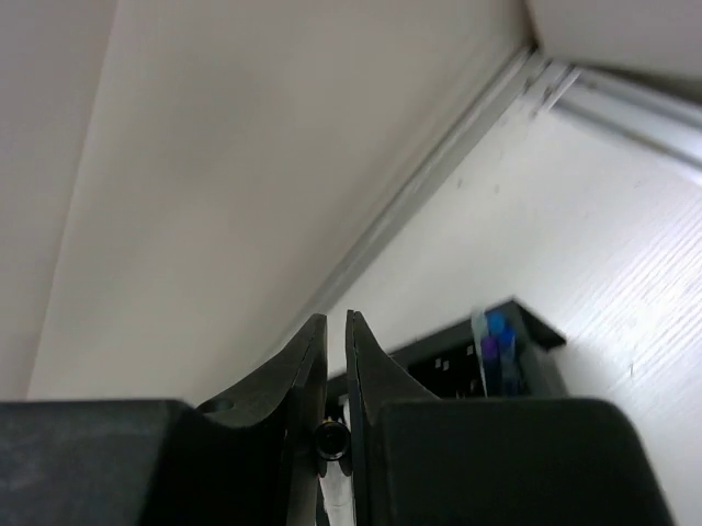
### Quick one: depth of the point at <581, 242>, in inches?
14.9 inches.

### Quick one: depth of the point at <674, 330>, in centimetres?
31.8 centimetres.

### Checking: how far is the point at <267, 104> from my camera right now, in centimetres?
39.1 centimetres.

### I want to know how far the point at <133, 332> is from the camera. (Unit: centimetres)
47.8 centimetres.

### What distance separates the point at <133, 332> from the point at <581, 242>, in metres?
0.466 metres.

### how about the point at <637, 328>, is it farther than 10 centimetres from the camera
Yes.

